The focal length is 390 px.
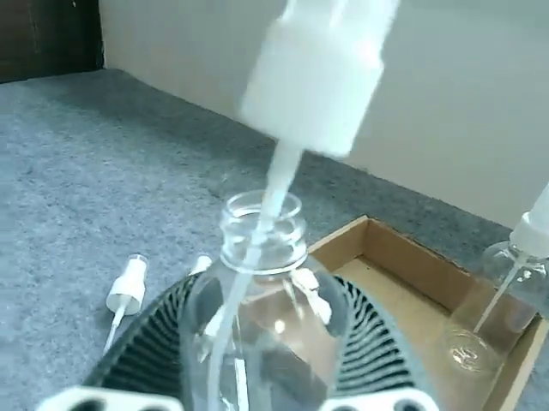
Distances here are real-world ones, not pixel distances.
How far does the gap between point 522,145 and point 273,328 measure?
0.40 meters

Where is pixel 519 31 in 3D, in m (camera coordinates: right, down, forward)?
(0.221, -0.165, 0.363)

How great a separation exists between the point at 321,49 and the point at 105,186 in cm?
37.8

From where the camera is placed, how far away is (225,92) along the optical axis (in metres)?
0.58

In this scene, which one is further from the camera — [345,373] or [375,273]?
[375,273]

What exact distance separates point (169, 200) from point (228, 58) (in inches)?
10.38

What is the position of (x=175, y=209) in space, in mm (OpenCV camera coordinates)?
(-107, 3, 380)

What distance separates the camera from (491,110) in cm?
40.1

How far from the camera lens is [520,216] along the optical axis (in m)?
0.42

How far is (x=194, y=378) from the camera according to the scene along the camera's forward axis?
88mm

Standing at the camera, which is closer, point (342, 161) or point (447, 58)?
point (447, 58)

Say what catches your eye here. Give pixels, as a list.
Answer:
- clear open-necked bottle (257, 316)

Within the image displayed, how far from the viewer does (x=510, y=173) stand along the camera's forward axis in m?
0.41

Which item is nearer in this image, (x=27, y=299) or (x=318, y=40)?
(x=318, y=40)

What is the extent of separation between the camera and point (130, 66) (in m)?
0.67

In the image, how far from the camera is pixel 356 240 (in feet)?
1.11

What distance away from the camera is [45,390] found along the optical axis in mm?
221
